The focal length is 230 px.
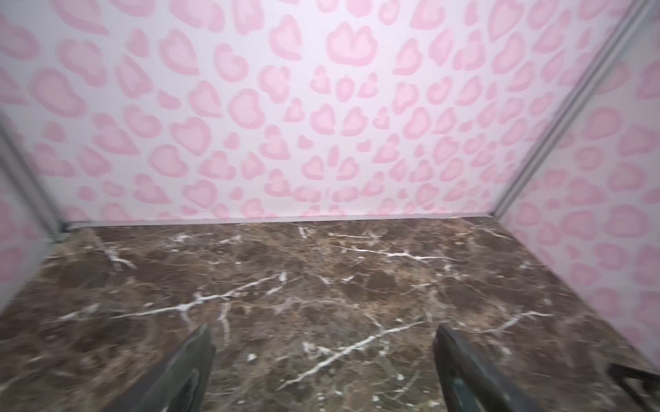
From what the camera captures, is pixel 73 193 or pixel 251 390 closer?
pixel 251 390

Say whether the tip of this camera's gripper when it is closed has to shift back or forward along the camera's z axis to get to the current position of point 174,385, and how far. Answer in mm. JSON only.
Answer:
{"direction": "back", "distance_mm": 23}

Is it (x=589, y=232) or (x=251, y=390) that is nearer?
(x=251, y=390)

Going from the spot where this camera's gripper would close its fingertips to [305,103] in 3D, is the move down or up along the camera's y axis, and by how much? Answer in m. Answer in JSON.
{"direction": "up", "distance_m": 0.249}

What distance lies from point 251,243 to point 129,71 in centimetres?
36.1

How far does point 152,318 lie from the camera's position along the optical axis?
0.372 m

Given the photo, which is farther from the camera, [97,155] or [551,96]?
[551,96]

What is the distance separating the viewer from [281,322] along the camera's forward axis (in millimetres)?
396

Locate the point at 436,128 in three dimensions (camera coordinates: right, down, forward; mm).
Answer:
(284, -178, 570)

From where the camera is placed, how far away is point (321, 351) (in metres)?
0.371

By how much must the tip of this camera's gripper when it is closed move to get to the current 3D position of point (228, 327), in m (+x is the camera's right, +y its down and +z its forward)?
(-0.150, 0.136, 0.284)

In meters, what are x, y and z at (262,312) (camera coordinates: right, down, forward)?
(-0.102, 0.174, 0.405)

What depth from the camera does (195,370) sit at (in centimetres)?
8.2

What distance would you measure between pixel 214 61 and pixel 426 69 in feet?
1.375

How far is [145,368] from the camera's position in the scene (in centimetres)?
32.2

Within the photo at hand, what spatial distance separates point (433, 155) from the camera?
0.613m

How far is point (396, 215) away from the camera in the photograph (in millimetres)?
673

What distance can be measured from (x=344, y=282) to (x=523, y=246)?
21.78 inches

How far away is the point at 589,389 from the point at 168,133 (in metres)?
0.861

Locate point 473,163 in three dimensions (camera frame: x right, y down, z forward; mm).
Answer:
(436, -112, 659)

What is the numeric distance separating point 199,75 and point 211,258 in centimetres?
32.5

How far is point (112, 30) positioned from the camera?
35.7 cm

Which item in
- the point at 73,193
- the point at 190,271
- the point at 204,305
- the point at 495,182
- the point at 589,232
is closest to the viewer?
the point at 204,305

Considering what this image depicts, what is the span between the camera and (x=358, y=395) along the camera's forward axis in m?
0.333

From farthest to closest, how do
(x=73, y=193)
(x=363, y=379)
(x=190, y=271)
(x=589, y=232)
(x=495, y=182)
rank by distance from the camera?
(x=495, y=182) → (x=589, y=232) → (x=73, y=193) → (x=190, y=271) → (x=363, y=379)

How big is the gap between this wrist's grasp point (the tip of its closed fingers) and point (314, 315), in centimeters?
34.6

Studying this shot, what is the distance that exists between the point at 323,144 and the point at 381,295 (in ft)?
1.085
